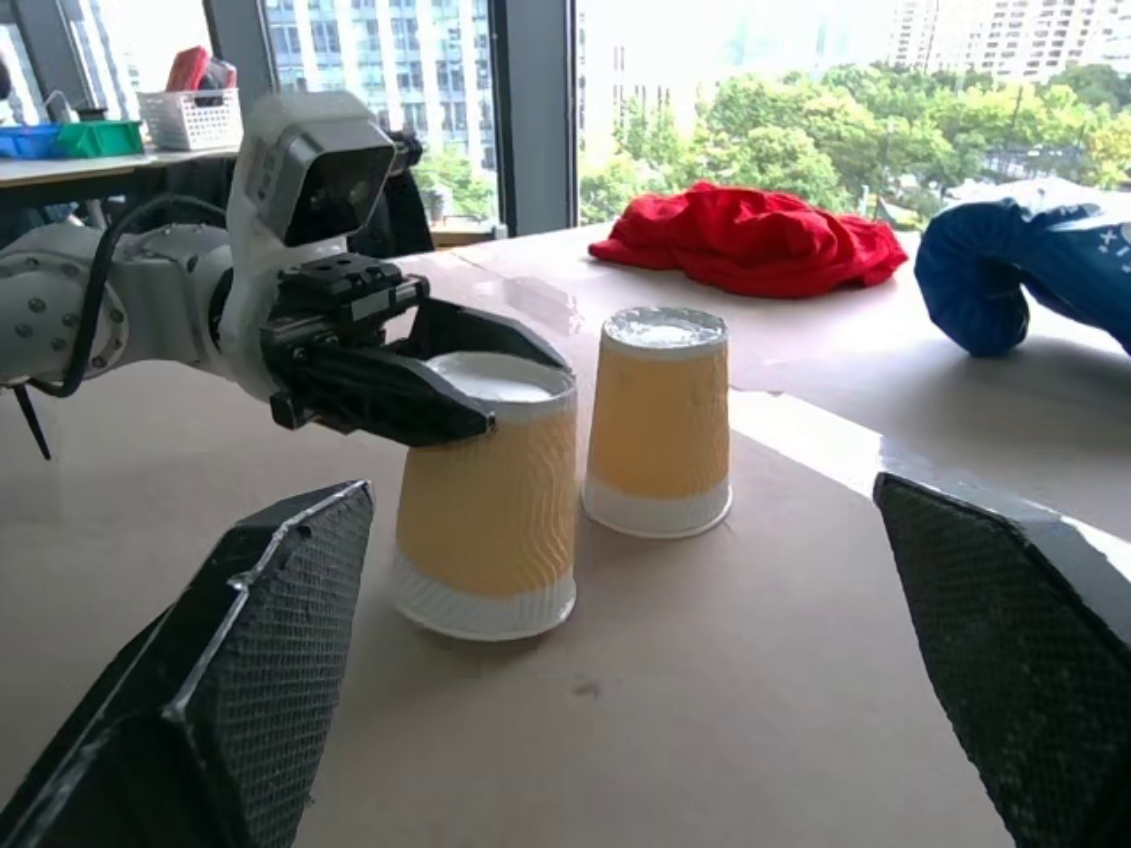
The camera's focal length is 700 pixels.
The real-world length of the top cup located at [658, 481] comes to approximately 10.0 centimeters.
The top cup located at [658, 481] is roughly 5.6 centimeters across.
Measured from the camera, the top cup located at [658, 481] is 29.7 centimeters away.
